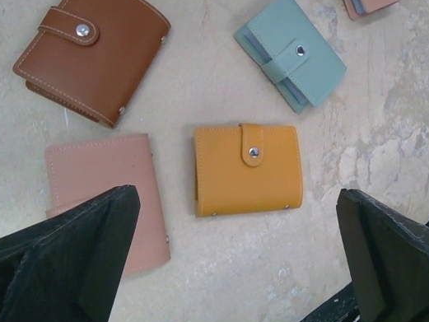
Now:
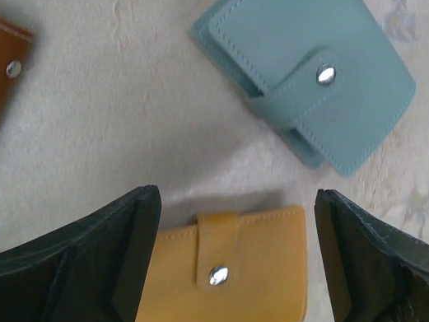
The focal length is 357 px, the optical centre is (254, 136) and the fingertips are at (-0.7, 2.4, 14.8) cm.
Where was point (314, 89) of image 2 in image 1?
[296, 56]
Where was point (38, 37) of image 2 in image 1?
[171, 28]
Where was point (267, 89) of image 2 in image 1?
[273, 55]
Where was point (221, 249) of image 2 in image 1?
[254, 139]
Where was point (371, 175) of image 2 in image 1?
[331, 124]
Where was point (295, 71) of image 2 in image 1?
[286, 47]
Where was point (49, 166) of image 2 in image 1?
[169, 92]
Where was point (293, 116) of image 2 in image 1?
[286, 70]
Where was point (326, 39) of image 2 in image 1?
[298, 35]
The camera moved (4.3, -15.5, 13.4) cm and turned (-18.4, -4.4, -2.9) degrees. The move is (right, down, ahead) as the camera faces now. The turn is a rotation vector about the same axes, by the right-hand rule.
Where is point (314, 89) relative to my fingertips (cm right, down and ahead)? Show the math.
Match in image 1: (296, 56)
Lens distortion: small
Corrected for the turn = (296, 56) rotated by (18.4, 4.4, 2.9) degrees = (340, -77)
Parallax in y = -77 - 89 = -166 px
Pixels from centre = -77 - 136 = -213 px
Depth = (focal length · move down - pixels from centre · move ahead) / parallax = (357 · (-15.5) - (-213) · 13.4) / (-166) = (-5533.5 - (-2854.2)) / (-166) = -2679.3 / (-166) = 16.1 cm
Right of the camera = (x - centre x) · depth / focal length = (314 - 254) · 16.1 / 357 = 2.7 cm
Down from the camera = (y - centre y) · depth / focal length = (89 - 136) · 16.1 / 357 = -2.1 cm
Offset = (right, down, depth) - fingertips = (2.7, -2.1, 16.1) - (-0.7, 2.4, 14.8) = (3.4, -4.5, 1.3) cm
Would the fingertips close on that exact spot? no
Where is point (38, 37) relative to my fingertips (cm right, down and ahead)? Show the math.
Match in image 1: (171, 28)
Lens distortion: small
Corrected for the turn = (171, 28) rotated by (18.4, 4.4, 2.9) degrees = (198, -117)
Parallax in x = 198 - 38 = 160 px
Pixels from centre = 198 - 254 = -56 px
Depth = (focal length · move right - pixels from centre · move ahead) / parallax = (357 · 4.3 - (-56) · 13.4) / 160 = (1535.1 - (-750.4)) / 160 = 2285.5 / 160 = 14.3 cm
Right of the camera ≈ -8.8 cm
Down from the camera ≈ -4.0 cm
Offset = (right, down, depth) - fingertips = (-8.8, -4.0, 14.3) - (-0.7, 2.4, 14.8) = (-8.1, -6.4, -0.5) cm
Would the fingertips close on that exact spot? no
